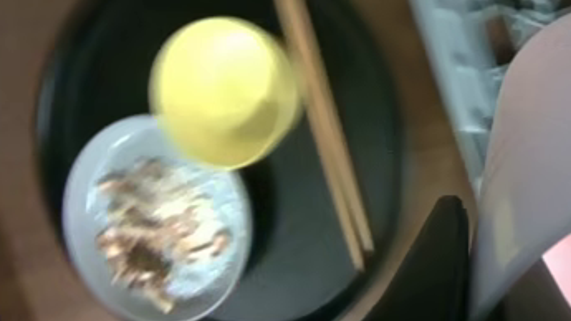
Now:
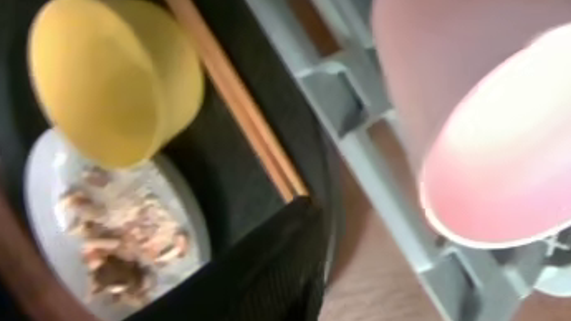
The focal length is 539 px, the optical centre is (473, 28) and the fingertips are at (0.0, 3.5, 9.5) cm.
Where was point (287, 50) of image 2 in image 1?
[461, 109]
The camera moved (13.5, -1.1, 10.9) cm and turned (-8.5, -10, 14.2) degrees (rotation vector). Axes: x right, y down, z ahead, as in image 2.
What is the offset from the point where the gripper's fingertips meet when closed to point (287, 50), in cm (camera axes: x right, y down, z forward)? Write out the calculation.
Same point in image 1: (461, 109)
Lens distortion: small
Corrected for the turn = (461, 109) rotated by (8.5, 10, -14.2) degrees = (565, 18)
Shift in x = 565 - 287 = 278 px
Pixels from centre = 565 - 473 = 92 px
Depth = (focal length * move right - pixels from centre * move ahead) / shift = (539 * 13.5 - 92 * 10.9) / 278 = (7276.5 - 1002.8) / 278 = 6273.7 / 278 = 22.6 cm
Right of the camera = (x - centre x) * depth / focal length = (287 - 473) * 22.6 / 539 = -7.8 cm
Down from the camera = (y - centre y) * depth / focal length = (50 - 28) * 22.6 / 539 = 0.9 cm
Offset = (right, down, depth) - fingertips = (-7.8, 0.9, 22.6) - (0.0, 3.5, 9.5) = (-7.8, -2.6, 13.1) cm
If I closed now, would that point be between the fingertips? no
